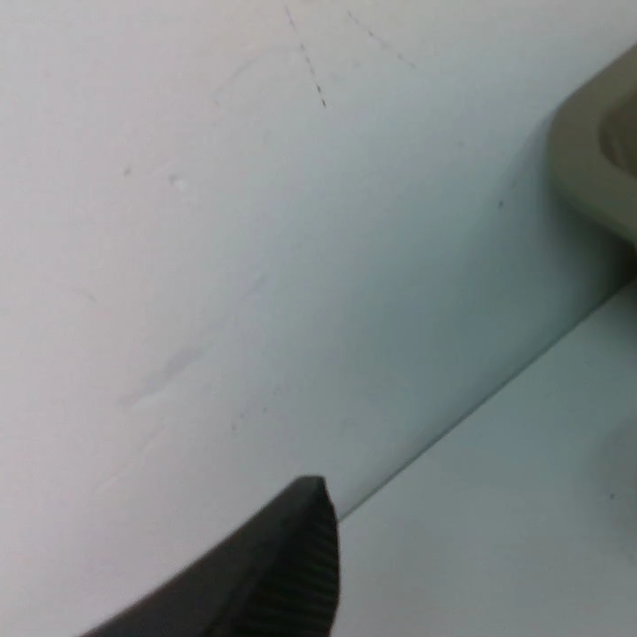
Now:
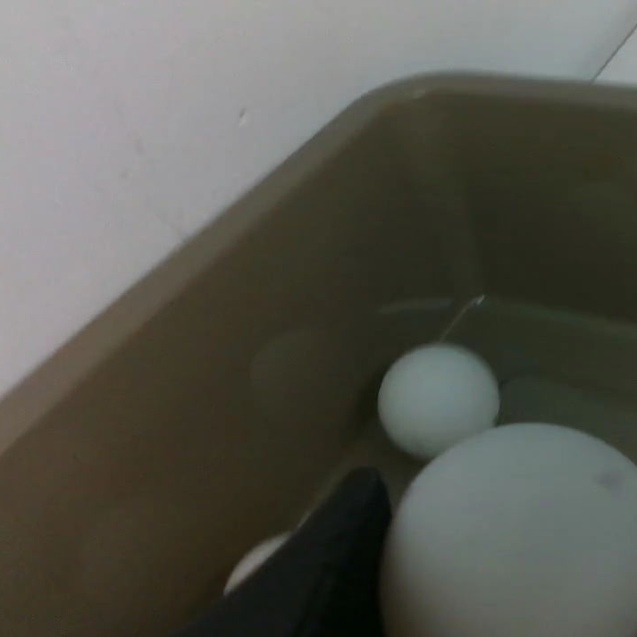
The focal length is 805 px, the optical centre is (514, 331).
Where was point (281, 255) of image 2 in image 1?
out of view
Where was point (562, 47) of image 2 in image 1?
out of view
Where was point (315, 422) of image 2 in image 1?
out of view
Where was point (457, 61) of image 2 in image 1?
out of view
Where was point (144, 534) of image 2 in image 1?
out of view
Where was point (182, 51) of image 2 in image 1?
out of view
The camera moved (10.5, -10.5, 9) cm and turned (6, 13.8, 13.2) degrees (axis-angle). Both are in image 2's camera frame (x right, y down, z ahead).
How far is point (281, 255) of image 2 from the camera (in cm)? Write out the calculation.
Match in image 1: out of view, so can't triangulate
Estimated depth ≈ 24.6 cm
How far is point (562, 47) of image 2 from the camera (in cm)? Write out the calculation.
Match in image 1: out of view, so can't triangulate
Estimated depth ≈ 43.5 cm
